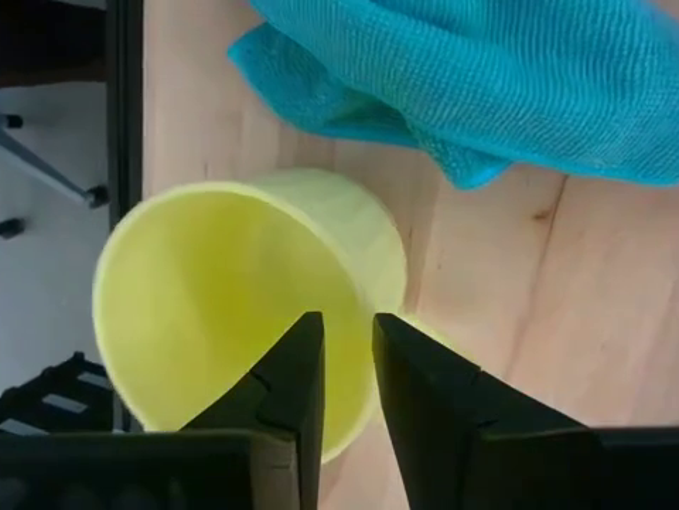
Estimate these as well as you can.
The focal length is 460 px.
### Which of the point at <310, 190> and the yellow mug at pixel <241, 303> is at the front, depth-wise?
the point at <310, 190>

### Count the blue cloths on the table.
One blue cloth

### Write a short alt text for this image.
A robot gripper reaches toward a yellow cup lying near a blue cloth on a wooden table.

### What's the depth of the point at <662, 149> in this frame? Measure in cm. A rough figure will do.
14 centimeters

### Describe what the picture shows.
Seen from above, two dark gripper fingers are positioned at a pale yellow cup on a light wooden surface, with a textured blue cloth nearby and a grey floor visible past the table's edge.

